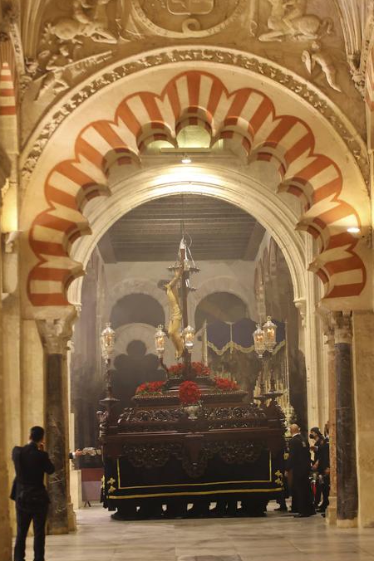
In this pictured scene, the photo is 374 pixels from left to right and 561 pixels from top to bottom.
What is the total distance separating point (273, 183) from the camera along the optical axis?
1669 centimetres

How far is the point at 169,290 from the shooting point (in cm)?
2131

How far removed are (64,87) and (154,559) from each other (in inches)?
202

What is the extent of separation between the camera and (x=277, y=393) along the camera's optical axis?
14515mm

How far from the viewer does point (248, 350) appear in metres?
25.0

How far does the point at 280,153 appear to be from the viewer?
11.4m

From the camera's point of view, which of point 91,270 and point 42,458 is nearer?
point 42,458

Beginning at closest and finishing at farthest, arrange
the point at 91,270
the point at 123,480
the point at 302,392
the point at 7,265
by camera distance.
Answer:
1. the point at 7,265
2. the point at 123,480
3. the point at 302,392
4. the point at 91,270

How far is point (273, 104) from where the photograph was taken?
11.3m

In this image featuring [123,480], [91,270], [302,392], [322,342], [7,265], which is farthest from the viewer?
[91,270]

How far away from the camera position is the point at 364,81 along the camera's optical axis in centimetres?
1111

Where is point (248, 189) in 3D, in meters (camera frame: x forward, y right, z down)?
(16.81, 0.97, -1.44)

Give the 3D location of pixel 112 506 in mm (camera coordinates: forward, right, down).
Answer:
(13459, -953, 2903)

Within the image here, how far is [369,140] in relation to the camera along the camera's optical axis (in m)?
11.1

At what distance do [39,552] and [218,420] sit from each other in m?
6.11

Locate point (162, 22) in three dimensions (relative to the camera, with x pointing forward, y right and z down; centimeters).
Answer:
(1118, -26, -270)

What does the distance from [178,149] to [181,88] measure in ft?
19.1

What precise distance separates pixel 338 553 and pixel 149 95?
523 cm

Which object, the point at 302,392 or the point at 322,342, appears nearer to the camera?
the point at 322,342

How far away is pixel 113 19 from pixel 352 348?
430cm

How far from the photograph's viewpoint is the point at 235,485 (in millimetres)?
13383

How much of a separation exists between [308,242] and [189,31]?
228 inches

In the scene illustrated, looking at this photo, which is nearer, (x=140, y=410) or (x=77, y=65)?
(x=77, y=65)
